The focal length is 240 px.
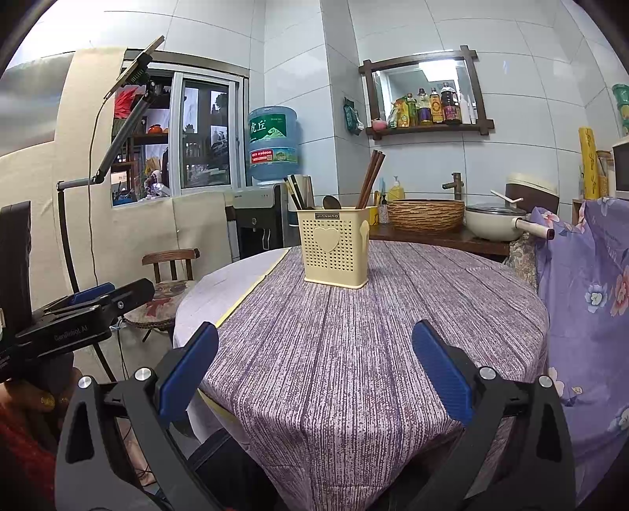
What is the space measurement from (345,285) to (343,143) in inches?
36.98

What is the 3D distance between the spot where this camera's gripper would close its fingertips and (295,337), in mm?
202

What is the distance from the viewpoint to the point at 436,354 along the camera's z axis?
0.286 feet

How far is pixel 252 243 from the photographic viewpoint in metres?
1.23

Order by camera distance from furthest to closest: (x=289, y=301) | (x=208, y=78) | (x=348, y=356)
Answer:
(x=208, y=78) > (x=289, y=301) > (x=348, y=356)

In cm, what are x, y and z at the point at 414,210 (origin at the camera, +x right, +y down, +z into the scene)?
(40.4, -17.6, 92.1)

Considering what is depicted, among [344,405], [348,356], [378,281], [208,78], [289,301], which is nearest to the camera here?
[344,405]

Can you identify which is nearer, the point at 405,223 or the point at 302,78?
the point at 405,223

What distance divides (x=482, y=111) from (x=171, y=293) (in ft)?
5.46

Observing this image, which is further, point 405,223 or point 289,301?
point 405,223

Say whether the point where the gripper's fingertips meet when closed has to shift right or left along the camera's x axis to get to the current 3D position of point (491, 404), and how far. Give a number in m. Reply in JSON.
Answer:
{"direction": "right", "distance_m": 0.054}

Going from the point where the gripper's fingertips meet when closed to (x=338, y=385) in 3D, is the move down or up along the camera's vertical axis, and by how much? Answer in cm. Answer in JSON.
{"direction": "down", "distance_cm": 9.7}

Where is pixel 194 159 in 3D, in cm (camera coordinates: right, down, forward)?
(-63.1, -49.2, 109.0)

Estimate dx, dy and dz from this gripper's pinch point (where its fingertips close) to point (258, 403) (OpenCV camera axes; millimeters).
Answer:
(-55, 107, 65)

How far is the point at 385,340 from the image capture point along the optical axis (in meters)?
0.29

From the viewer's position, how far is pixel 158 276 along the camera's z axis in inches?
33.84

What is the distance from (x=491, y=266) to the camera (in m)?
0.50

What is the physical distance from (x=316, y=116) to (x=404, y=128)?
1.602 ft

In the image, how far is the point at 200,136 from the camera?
1103 millimetres

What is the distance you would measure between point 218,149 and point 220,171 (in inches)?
5.16

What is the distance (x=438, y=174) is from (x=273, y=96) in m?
1.08

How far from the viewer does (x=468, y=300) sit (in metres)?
0.36

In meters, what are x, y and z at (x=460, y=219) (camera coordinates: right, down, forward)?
(0.631, -0.149, 0.913)

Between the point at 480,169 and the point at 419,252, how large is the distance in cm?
79.9

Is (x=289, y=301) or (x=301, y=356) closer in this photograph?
(x=301, y=356)

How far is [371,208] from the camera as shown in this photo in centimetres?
129.3

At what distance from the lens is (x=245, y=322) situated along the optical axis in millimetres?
355
